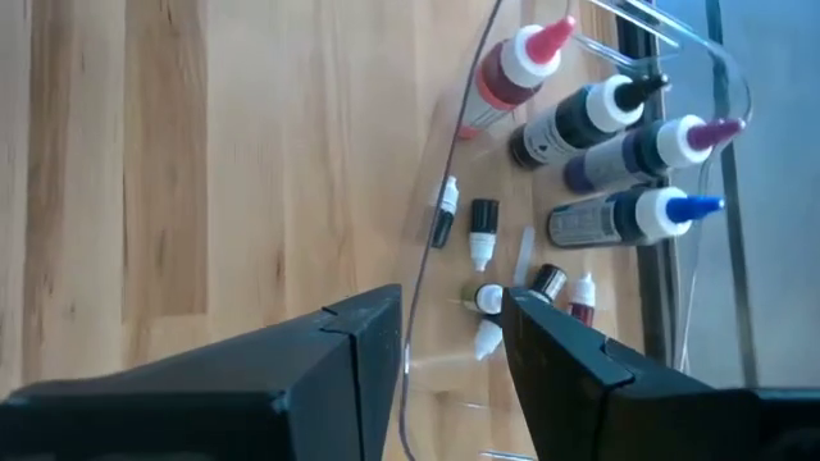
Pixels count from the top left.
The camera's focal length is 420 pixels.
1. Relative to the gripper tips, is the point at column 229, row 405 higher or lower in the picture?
In the picture, the point at column 229, row 405 appears lower than the gripper tips.
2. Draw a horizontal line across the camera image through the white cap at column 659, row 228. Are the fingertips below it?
Yes.
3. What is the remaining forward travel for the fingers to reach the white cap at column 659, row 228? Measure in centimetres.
The approach-axis offset between the TCP and the white cap at column 659, row 228 is 11.8 cm.
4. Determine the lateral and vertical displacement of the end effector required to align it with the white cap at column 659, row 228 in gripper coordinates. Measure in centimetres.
Aligning the claw with the white cap at column 659, row 228 in the gripper frame takes 12.2 cm to the right and 2.2 cm down.
